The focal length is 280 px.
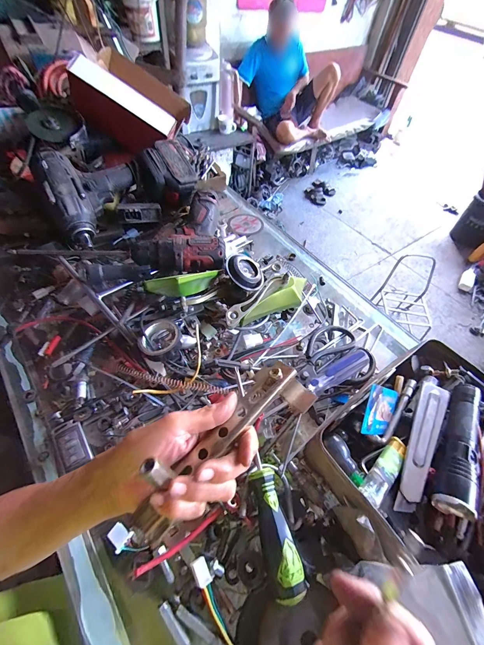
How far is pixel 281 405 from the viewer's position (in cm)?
34.8

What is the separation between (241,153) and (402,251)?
1.428m

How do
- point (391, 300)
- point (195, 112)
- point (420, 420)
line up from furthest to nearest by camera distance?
point (195, 112)
point (391, 300)
point (420, 420)

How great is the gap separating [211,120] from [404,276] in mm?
1736

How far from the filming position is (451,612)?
206 millimetres

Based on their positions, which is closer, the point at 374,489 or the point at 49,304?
the point at 374,489

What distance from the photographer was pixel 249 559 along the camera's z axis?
0.918 ft

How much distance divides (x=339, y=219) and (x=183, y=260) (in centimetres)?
228.9

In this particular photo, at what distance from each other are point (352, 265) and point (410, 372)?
184.8 cm

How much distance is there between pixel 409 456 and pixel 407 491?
36 millimetres

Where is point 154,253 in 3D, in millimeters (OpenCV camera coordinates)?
(-132, -103, 420)

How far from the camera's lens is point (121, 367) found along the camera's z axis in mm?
384

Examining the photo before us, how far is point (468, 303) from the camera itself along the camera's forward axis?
1954 millimetres

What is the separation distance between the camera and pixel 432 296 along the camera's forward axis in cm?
194.8

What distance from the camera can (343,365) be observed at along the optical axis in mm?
368

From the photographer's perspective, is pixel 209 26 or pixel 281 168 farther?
pixel 281 168

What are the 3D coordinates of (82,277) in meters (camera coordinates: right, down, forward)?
(-0.231, -0.065, 0.403)

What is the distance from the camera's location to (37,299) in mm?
450

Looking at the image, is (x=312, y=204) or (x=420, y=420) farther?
(x=312, y=204)

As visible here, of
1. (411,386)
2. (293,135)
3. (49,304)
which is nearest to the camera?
(411,386)

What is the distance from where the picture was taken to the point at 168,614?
0.255m

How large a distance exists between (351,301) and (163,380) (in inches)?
13.66

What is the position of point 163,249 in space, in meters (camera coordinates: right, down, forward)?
(-0.119, -0.110, 0.420)
